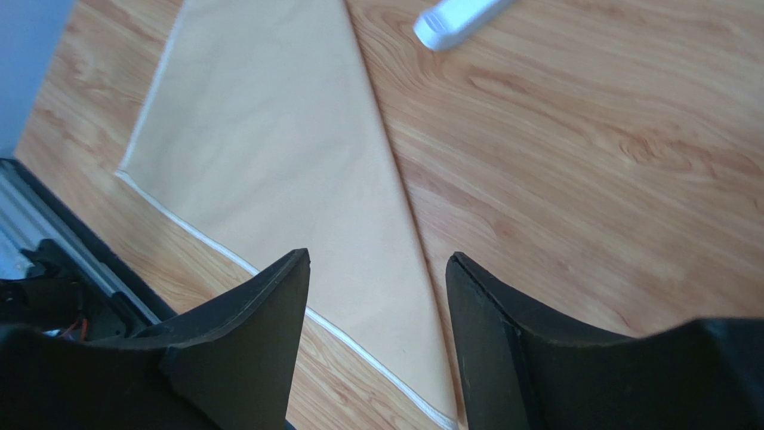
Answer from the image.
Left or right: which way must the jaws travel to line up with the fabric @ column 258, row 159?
Left.
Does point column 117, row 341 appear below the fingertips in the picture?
Yes.
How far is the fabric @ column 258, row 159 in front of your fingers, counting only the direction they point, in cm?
21 centimetres.
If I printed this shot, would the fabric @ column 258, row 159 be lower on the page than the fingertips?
No.
